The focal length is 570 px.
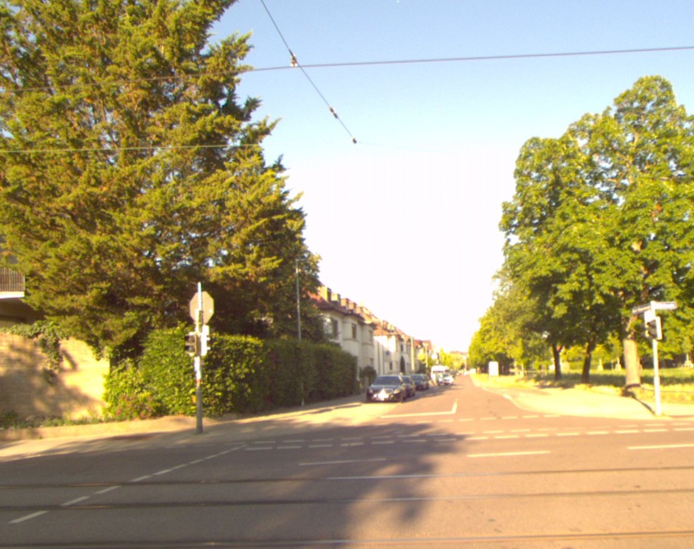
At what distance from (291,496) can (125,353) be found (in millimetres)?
13338

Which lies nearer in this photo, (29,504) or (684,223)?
(29,504)

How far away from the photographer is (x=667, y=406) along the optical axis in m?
17.5

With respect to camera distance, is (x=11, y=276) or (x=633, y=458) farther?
(x=11, y=276)

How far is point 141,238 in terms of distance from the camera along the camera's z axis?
1592 centimetres

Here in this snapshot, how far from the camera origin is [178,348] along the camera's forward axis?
18206 mm

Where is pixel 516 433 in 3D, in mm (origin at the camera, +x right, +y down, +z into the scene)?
(4377, 4065, 13820)

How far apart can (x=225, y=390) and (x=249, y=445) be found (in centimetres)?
498

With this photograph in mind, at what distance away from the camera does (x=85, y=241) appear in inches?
622

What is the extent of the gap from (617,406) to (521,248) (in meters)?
8.31

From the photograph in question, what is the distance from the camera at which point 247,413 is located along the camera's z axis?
20934mm

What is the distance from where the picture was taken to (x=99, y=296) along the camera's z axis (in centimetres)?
1673

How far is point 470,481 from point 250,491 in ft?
10.4

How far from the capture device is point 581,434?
13051 millimetres

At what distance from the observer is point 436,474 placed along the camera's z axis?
860 cm

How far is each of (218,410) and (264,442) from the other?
4.11m

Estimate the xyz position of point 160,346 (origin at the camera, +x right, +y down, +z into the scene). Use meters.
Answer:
(-5.59, 2.34, 18.23)

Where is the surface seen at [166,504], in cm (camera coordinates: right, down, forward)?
(-233, 302, 739)

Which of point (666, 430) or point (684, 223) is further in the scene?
point (684, 223)

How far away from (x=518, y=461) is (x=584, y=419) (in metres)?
8.37

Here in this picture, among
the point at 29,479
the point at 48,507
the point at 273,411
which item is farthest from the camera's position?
the point at 273,411

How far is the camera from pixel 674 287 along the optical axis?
18.4 m

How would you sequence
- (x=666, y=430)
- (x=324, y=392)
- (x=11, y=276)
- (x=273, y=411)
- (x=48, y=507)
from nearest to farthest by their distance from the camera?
(x=48, y=507)
(x=666, y=430)
(x=11, y=276)
(x=273, y=411)
(x=324, y=392)
